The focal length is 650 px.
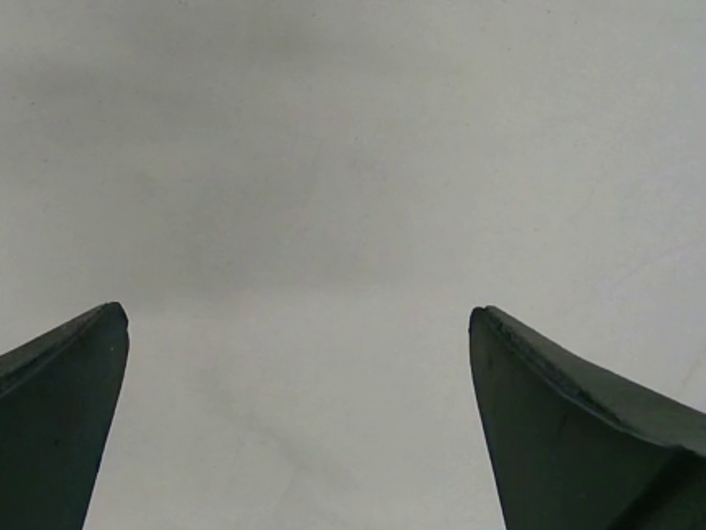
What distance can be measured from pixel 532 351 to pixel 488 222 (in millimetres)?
181

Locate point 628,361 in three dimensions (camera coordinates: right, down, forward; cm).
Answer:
(15.4, 5.4, 37.1)

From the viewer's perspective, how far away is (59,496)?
11.0cm

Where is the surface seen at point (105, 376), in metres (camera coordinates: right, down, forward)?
(-0.052, 0.023, 0.133)

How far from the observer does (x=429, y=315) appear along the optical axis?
0.30 metres

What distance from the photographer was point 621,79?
27.5 centimetres

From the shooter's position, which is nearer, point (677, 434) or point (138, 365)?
point (677, 434)

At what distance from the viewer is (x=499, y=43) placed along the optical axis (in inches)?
9.75

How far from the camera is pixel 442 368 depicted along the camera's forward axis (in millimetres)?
324

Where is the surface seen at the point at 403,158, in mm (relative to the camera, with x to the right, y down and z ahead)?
(20, -43, 258)

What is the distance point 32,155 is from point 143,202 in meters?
0.04

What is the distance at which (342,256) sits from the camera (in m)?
0.27

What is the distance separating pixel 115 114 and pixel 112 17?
31mm

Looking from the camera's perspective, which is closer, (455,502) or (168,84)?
(168,84)

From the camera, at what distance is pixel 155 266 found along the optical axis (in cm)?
24.4

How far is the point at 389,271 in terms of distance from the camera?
0.28 metres

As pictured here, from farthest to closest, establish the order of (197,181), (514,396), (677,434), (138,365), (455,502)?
(455,502)
(138,365)
(197,181)
(514,396)
(677,434)

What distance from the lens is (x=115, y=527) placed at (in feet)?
0.99

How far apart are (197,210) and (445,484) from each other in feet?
0.74

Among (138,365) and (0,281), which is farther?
(138,365)

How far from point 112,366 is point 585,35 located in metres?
0.22

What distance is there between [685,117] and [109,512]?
12.64 inches

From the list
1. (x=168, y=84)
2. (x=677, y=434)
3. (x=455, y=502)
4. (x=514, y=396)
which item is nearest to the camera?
(x=677, y=434)
